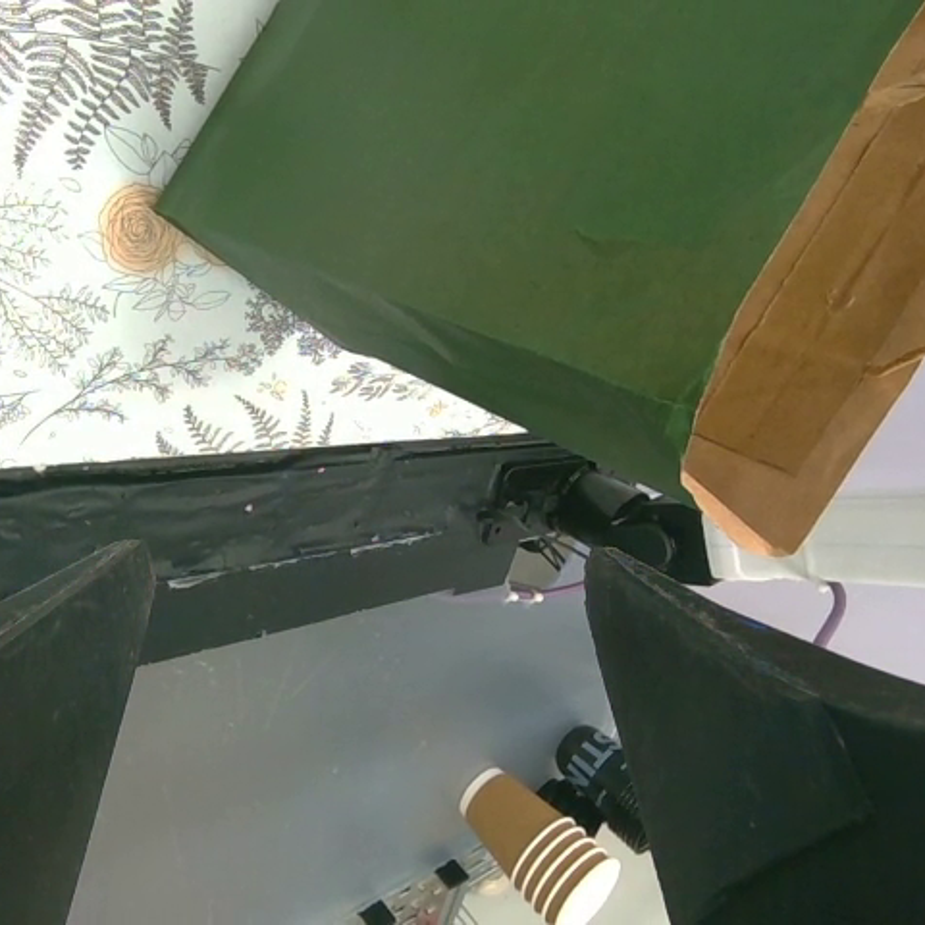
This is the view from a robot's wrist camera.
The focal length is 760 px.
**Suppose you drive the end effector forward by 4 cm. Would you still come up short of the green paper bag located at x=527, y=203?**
yes

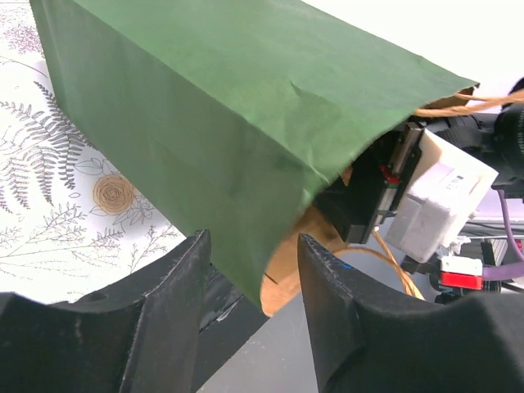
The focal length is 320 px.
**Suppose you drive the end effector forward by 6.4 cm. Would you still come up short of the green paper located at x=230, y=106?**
no

